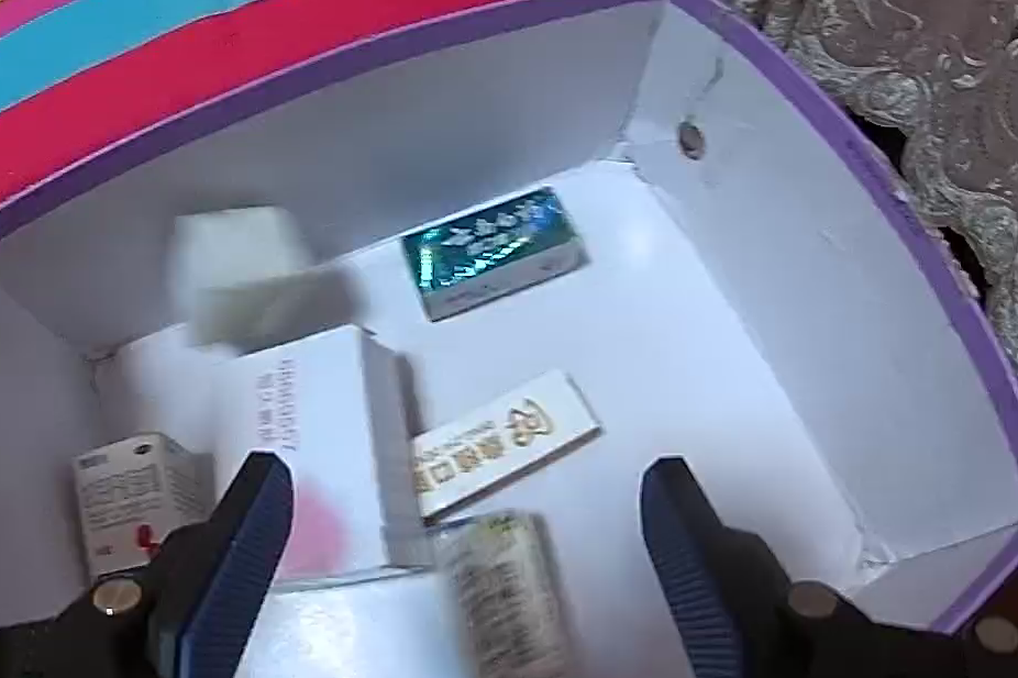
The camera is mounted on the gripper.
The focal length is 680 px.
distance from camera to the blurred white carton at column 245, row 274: 260 millimeters.
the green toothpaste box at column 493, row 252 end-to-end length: 71 millimeters.
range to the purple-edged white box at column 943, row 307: 177 millimeters.
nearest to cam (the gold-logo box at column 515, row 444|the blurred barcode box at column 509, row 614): The blurred barcode box.
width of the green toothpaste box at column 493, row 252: 38 millimeters.
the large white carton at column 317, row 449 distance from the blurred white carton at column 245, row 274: 80 millimeters.
